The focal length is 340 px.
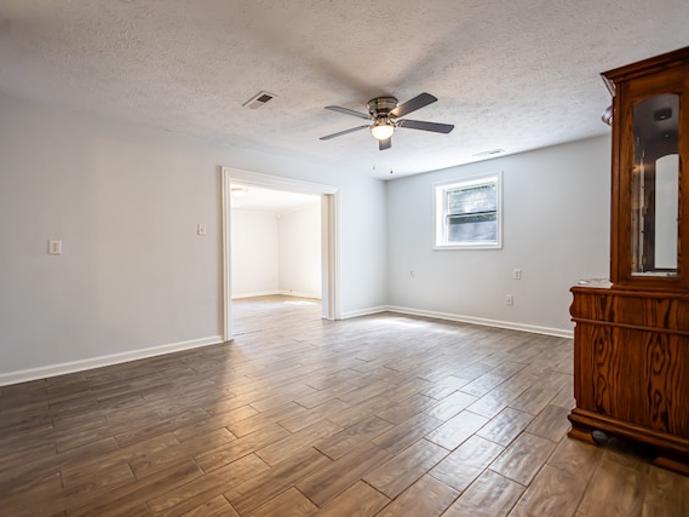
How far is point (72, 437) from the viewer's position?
1.94m

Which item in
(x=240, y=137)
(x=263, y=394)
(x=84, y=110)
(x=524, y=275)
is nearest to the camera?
(x=263, y=394)

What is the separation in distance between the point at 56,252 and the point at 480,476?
141 inches

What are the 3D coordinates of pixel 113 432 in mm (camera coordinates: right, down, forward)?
(-1378, 1037, 1998)

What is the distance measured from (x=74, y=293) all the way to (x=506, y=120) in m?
4.40

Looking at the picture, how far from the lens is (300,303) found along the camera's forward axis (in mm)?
7341

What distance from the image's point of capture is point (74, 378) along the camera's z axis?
9.38 feet

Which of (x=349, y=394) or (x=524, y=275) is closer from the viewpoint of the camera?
(x=349, y=394)

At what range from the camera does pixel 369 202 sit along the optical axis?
5923 mm

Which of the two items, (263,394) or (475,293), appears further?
(475,293)

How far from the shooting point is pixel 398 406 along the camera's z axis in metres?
2.37

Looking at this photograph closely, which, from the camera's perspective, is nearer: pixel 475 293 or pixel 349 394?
pixel 349 394

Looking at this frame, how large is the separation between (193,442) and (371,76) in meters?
2.65

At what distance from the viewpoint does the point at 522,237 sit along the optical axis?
4.64 meters

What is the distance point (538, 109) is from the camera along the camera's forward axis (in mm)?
3216

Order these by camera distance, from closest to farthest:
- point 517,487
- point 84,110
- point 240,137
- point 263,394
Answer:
1. point 517,487
2. point 263,394
3. point 84,110
4. point 240,137

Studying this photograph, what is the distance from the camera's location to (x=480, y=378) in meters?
2.89

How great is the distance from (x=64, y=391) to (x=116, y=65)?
244 cm

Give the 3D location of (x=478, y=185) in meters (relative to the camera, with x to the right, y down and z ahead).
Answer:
(1.98, -1.07, 5.16)

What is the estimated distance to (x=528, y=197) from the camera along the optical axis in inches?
180

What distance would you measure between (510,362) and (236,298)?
645 centimetres

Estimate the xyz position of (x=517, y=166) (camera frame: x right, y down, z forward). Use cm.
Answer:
(229, -122, 465)

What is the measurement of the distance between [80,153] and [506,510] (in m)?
4.02
